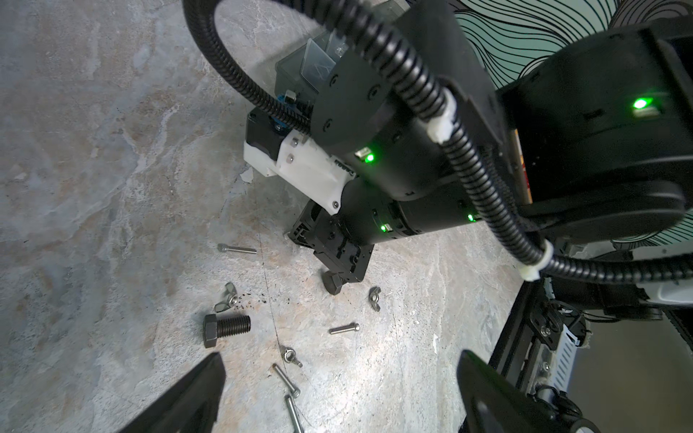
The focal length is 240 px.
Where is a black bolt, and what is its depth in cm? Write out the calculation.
Pixel: (220, 328)
Opposite edges: (203, 331), (248, 331)
Size in the image = 248 - 203 = 45 px
Actual size ≈ 3.9 cm
Depth = focal length · actual size / size in the image = 240 · 3.9 / 45 = 20.8 cm
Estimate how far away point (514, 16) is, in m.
0.52
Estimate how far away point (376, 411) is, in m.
0.27
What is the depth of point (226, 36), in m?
0.35
